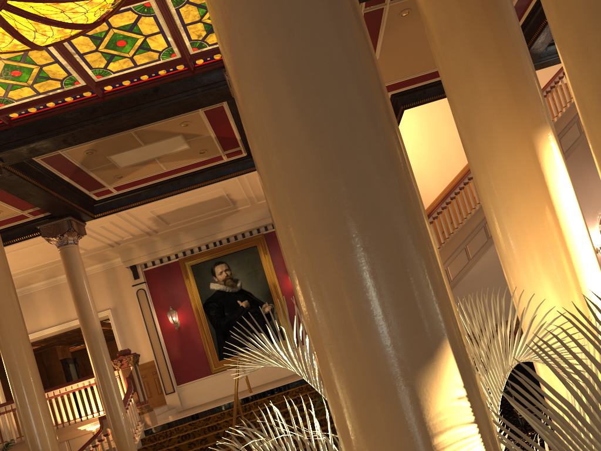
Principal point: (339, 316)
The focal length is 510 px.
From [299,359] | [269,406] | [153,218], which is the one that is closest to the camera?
[299,359]

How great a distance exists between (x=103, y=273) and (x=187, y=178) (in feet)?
20.2

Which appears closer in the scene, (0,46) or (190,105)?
(0,46)

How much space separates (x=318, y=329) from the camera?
1113 mm

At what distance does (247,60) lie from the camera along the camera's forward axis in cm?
111

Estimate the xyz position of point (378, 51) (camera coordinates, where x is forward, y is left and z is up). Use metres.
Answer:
(7.95, -0.53, 4.13)

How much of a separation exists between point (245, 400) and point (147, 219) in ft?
17.2

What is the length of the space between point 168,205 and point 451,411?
477 inches

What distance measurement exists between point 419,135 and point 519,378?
15266 millimetres

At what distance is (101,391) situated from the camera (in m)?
9.63

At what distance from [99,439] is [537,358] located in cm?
993

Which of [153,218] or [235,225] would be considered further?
[235,225]

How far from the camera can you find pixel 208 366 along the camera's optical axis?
47.8 feet

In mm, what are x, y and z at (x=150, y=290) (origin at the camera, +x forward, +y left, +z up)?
(14643, 5467, 748)

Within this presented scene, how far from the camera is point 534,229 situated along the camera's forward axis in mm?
1935

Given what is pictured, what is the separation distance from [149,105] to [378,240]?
709cm

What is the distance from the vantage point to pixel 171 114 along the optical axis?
7303 mm

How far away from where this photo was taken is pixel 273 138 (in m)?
1.10

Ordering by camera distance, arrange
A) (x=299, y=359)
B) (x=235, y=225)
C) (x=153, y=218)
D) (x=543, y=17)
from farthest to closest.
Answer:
(x=235, y=225) → (x=153, y=218) → (x=543, y=17) → (x=299, y=359)

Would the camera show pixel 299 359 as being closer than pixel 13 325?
Yes

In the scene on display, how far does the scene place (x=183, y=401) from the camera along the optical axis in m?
14.5

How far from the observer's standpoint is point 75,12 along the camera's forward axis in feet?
15.7

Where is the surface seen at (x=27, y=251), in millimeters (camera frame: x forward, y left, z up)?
(12016, 7402, 1526)
